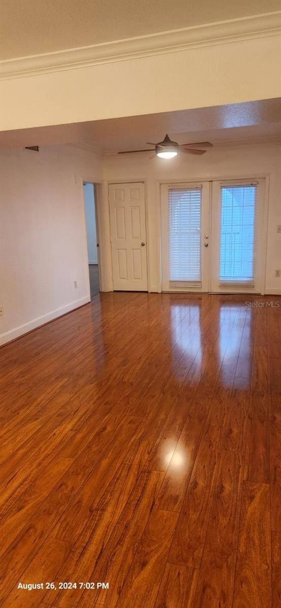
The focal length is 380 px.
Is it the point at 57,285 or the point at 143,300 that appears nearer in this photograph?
the point at 57,285

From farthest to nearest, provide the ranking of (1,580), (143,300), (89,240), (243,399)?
(89,240) > (143,300) > (243,399) > (1,580)

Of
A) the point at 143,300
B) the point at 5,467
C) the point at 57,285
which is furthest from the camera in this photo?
the point at 143,300

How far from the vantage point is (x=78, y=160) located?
6.07m

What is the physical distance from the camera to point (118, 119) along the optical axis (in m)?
2.43

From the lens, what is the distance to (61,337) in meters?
4.62

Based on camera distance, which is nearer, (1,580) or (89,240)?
(1,580)

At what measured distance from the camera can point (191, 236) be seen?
6805 millimetres

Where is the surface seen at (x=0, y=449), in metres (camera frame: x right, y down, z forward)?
(-0.88, 0.92, 2.40)

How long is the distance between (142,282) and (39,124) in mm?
4857

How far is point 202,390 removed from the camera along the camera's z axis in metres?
3.09

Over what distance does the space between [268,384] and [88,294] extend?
3.98 meters

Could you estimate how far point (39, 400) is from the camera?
3045mm

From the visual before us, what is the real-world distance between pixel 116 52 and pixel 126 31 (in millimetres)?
175

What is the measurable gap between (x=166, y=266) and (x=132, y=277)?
0.72 m

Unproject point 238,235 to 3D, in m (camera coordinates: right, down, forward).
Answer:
(1.69, -1.18, 6.55)

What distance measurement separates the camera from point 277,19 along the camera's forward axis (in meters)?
2.01

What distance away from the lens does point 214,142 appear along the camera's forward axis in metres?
6.17

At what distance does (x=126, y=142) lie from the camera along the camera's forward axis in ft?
19.5

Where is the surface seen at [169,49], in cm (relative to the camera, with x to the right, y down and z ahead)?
(17, -149, 222)

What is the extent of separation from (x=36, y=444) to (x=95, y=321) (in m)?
2.90

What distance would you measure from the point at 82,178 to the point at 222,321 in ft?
10.8

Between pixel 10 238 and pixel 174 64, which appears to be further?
pixel 10 238
